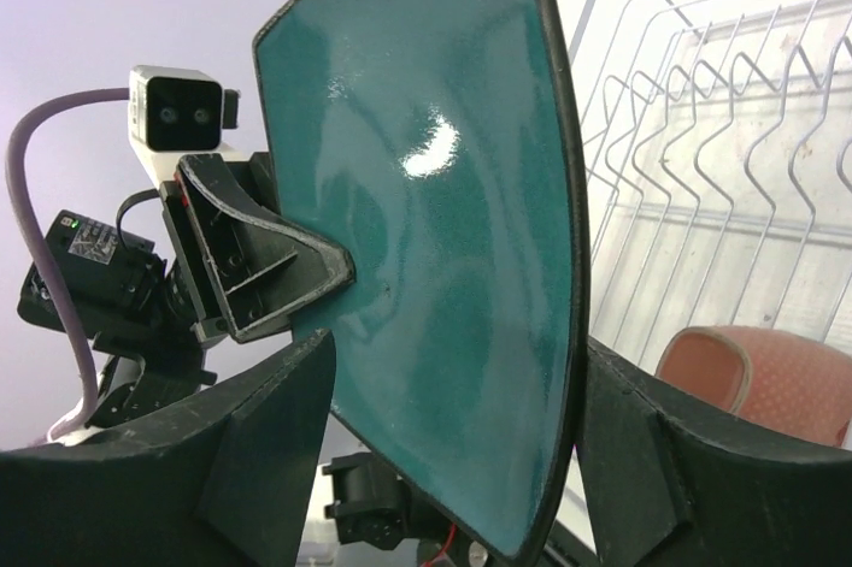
<question>Should the jaws be shifted right to match up with the dish rack at (775, 106)? Yes or no?</question>
<answer>Yes.</answer>
<question>fingertips to the dish rack at (775, 106), forward component along the gripper's pointing direction only (meters)?</question>
<answer>0.280 m.</answer>
